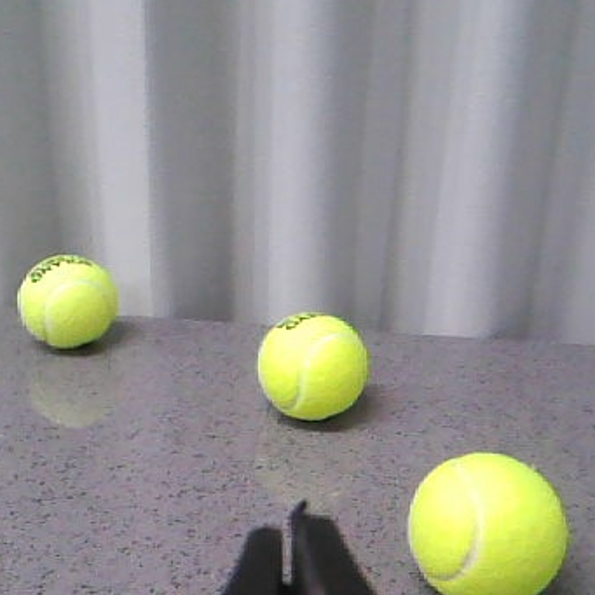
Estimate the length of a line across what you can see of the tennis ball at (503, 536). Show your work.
Actual size ~ 6.5 cm
Edges: (413, 506), (563, 556)
Size in pixels = sqrt((563 - 413)**2 + (556 - 506)**2) = 158 px
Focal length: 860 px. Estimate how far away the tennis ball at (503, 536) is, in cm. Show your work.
Distance = focal length * actual size / size in pixels = 860 * 6.5 / 158 = 35.4 cm
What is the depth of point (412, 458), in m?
0.497
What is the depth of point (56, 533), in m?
0.426
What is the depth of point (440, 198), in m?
0.649
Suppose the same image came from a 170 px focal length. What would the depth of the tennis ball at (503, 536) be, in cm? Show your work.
Distance = focal length * actual size / size in pixels = 170 * 6.5 / 158 = 7.0 cm
